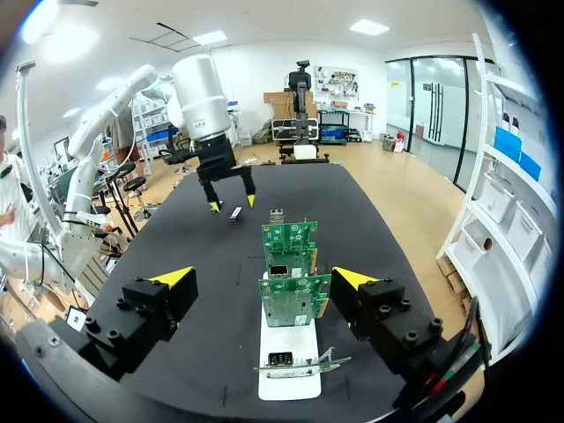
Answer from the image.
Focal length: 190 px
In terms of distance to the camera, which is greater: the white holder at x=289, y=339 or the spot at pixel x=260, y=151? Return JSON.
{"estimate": "spot at pixel x=260, y=151"}
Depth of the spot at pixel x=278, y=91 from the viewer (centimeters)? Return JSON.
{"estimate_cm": 345.0}
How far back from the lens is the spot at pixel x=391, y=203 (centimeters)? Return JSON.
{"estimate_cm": 172.4}
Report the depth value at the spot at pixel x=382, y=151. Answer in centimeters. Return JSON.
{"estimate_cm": 320.7}
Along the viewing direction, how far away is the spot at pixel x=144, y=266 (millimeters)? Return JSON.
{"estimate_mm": 342}
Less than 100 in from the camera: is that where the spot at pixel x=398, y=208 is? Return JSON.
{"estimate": true}
